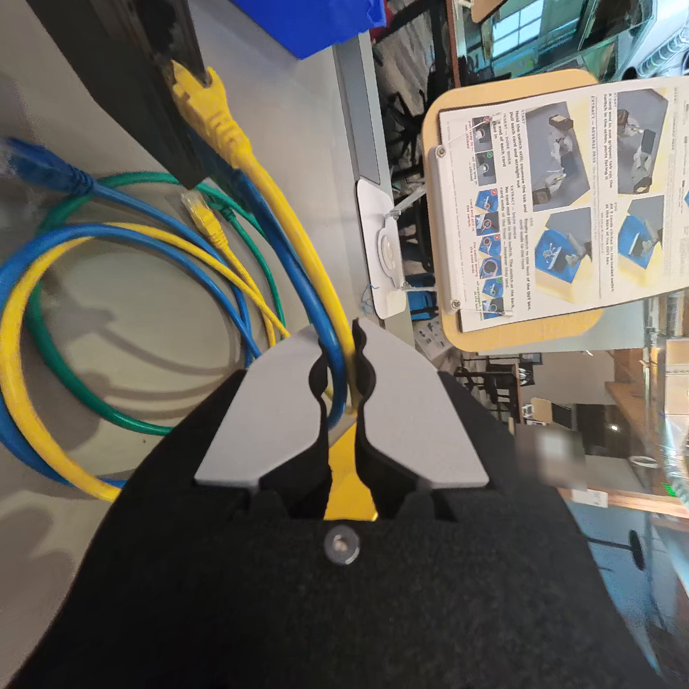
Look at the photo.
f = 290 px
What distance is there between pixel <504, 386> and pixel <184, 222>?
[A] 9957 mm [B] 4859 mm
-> [B]
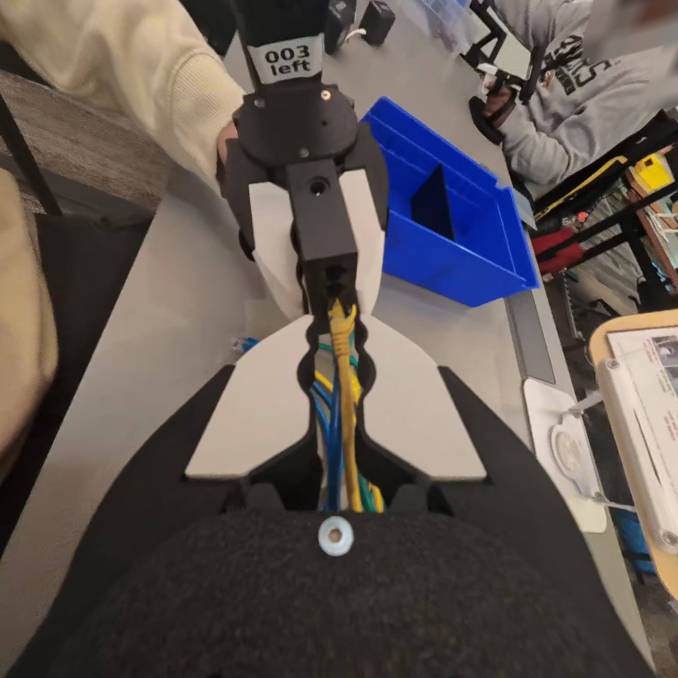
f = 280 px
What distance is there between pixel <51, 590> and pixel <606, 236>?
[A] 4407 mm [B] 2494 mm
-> [A]
